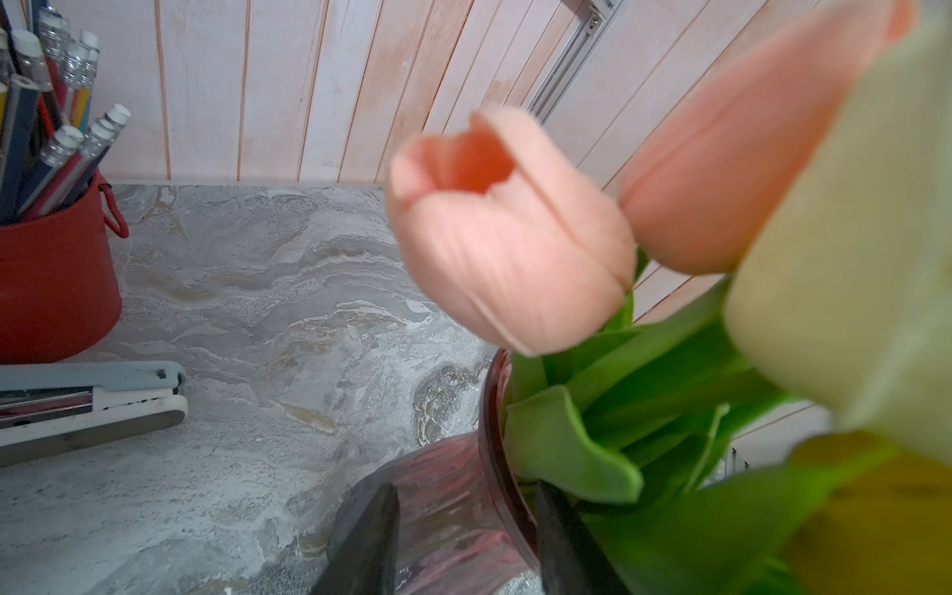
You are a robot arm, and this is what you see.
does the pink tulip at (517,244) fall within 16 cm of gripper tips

yes

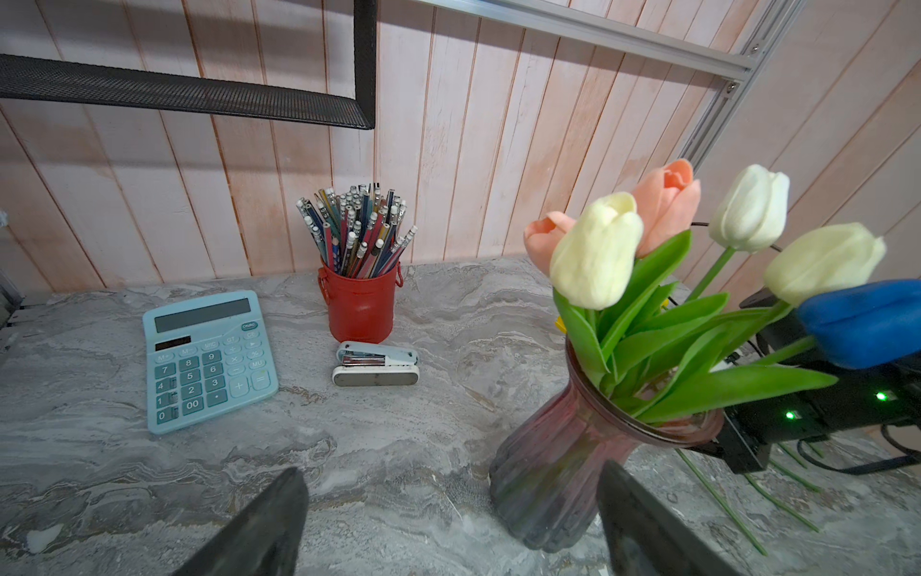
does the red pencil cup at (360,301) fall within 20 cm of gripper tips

no

